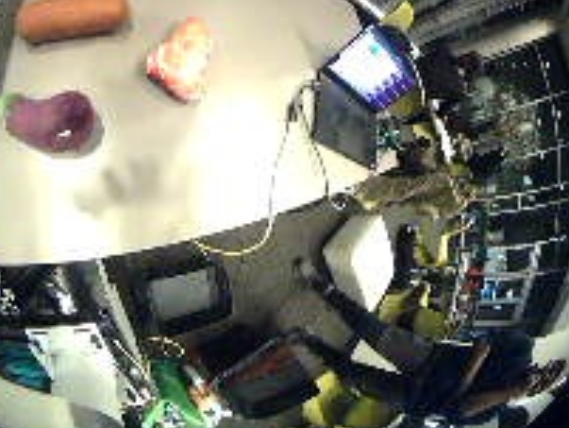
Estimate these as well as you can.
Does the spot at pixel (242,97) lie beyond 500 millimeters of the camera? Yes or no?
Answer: No
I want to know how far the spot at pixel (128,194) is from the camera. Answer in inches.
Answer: 11.8 inches
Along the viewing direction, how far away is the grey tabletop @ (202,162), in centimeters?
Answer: 37.8 centimeters
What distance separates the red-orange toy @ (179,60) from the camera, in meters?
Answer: 0.263 meters
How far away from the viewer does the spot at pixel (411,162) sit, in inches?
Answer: 53.7 inches
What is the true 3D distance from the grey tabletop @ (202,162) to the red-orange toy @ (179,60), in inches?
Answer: 7.6 inches
